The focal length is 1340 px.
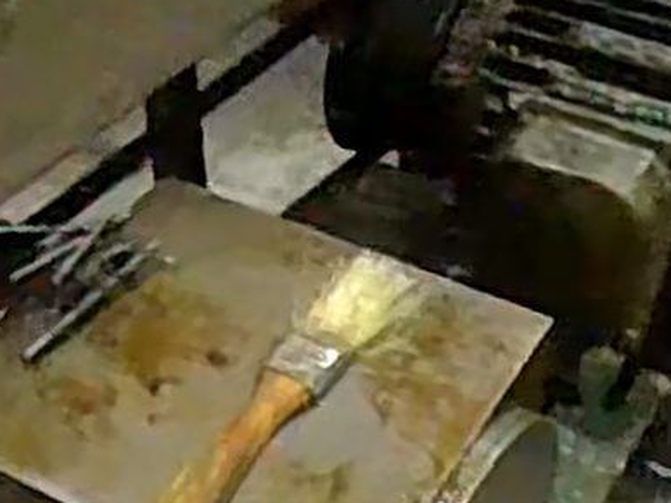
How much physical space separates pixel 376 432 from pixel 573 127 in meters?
0.276

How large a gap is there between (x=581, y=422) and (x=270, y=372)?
338mm

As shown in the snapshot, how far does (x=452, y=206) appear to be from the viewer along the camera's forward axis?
779 millimetres

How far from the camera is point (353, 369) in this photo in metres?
0.455

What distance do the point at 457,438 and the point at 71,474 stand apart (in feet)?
0.408

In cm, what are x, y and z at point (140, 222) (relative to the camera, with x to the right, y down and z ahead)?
(-7.3, -1.1, 50.0)

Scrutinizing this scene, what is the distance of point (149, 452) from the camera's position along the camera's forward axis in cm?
43.2

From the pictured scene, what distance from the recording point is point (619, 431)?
71.6 cm

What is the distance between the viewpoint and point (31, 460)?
423 mm

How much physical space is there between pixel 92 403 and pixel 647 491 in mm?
360

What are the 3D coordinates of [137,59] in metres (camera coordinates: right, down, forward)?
(-0.102, -0.099, 0.694)

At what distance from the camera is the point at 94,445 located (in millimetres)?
431

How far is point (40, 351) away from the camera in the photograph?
45.9cm

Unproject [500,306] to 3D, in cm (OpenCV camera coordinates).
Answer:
(5.9, 2.0, 48.4)

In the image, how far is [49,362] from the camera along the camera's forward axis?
0.456 metres

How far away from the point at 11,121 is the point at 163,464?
0.906 ft

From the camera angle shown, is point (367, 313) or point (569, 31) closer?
point (367, 313)

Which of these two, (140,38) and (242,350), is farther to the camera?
(140,38)

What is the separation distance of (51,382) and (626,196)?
1.012 ft

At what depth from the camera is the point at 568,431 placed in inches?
27.93
